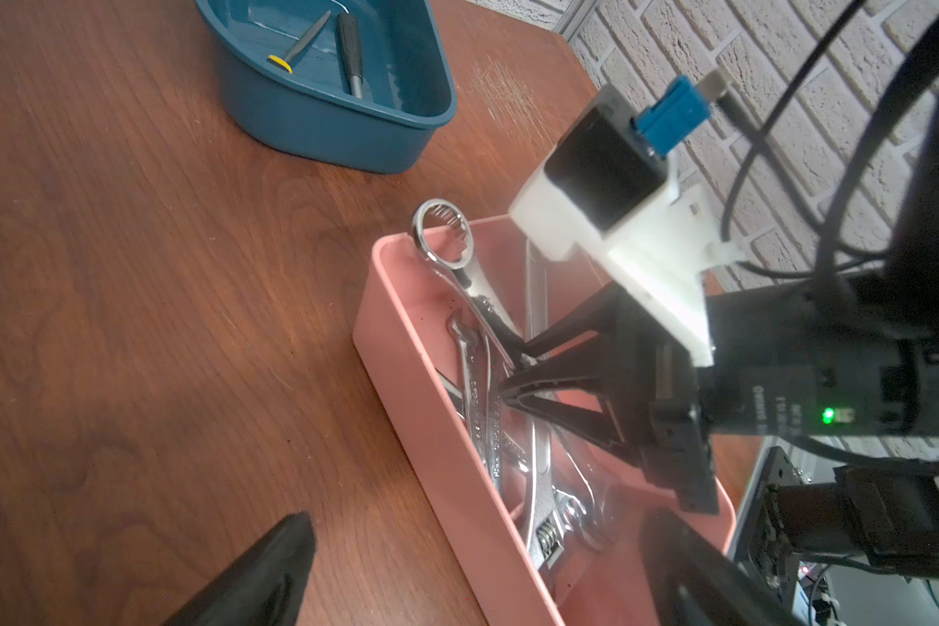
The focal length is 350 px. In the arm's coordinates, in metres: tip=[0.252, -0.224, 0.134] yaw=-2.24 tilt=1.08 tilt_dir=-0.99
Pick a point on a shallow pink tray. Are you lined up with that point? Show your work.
Shallow pink tray: pixel (402, 340)
Where the gripper would land if lowered vertically: (367, 522)
Offset right in the picture ≈ -0.011 m (measured in the arm's xy plane; from this camera angle, the point appears right of the landing spot)
Offset up in the picture ≈ 0.069 m
Picture right, in the arm's axes = (cos(yaw), sin(yaw)) = (cos(-2.24), sin(-2.24)) = (-0.620, -0.784)
Picture up, in the arm's axes = (-sin(yaw), cos(yaw)) = (0.784, -0.620)
Move = offset right * picture right + offset up * picture up = -0.011 * (-0.620, -0.784) + 0.069 * (0.784, -0.620) = (0.061, -0.034) m
Target = tip + move = (0.252, -0.224) + (0.061, -0.034) = (0.313, -0.258) m
Length of the move = sqrt(0.061^2 + (-0.034)^2) = 0.070 m
Lined up (within 0.02 m)? 0.070 >= 0.02, so no
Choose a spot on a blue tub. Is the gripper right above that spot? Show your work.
Blue tub: pixel (298, 112)
Where the gripper would land if lowered vertically: (367, 522)
Offset right in the picture ≈ -0.088 m
Offset up in the picture ≈ 0.210 m
Picture right, in the arm's axes = (cos(yaw), sin(yaw)) = (cos(-2.24), sin(-2.24)) = (-0.620, -0.784)
Picture up, in the arm's axes = (-sin(yaw), cos(yaw)) = (0.784, -0.620)
Move = offset right * picture right + offset up * picture up = -0.088 * (-0.620, -0.784) + 0.210 * (0.784, -0.620) = (0.219, -0.061) m
Target = tip + move = (0.252, -0.224) + (0.219, -0.061) = (0.471, -0.285) m
Length of the move = sqrt(0.219^2 + (-0.061)^2) = 0.227 m
Lined up (within 0.02 m)? 0.227 >= 0.02, so no
